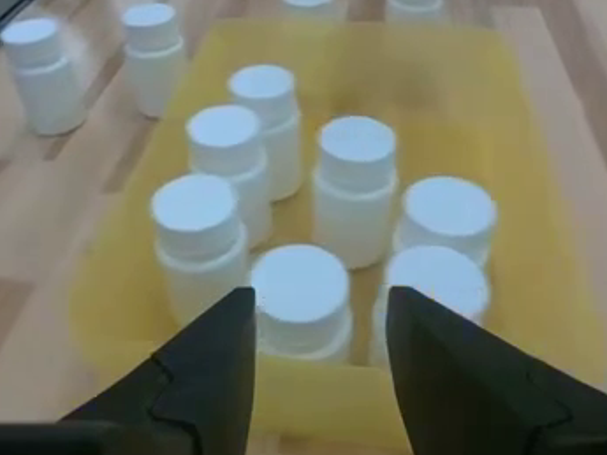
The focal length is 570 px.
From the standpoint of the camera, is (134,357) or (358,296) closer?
(134,357)

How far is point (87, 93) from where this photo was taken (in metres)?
0.428

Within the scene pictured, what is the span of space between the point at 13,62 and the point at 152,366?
34.9 cm

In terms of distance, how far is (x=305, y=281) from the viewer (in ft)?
0.668

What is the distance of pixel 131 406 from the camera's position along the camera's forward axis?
61 millimetres

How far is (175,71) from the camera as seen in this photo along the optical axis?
38.5cm

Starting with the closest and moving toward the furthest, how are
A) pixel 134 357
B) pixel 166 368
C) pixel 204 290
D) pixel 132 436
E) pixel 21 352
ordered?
1. pixel 132 436
2. pixel 166 368
3. pixel 134 357
4. pixel 204 290
5. pixel 21 352

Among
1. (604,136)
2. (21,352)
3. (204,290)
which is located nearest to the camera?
(204,290)

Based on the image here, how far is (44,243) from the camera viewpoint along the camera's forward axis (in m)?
0.315

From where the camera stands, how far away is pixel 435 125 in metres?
0.393

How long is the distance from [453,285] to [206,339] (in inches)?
5.45

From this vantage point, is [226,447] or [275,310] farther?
[275,310]

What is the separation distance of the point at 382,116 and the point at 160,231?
223 mm

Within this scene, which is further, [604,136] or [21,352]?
[604,136]

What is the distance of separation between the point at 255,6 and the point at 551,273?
40.9 cm

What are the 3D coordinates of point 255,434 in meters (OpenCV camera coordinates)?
(-0.020, 0.085, 0.237)

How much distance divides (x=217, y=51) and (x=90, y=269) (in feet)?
0.623

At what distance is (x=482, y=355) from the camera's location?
0.254 feet

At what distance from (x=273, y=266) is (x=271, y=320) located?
0.072 ft

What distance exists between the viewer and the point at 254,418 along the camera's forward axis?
23.1 centimetres

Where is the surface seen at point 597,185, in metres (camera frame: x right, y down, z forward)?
(0.174, -0.025, 0.351)

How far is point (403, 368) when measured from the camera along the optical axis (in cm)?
9.7

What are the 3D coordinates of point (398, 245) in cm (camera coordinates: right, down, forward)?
(3.9, 0.7, 24.2)
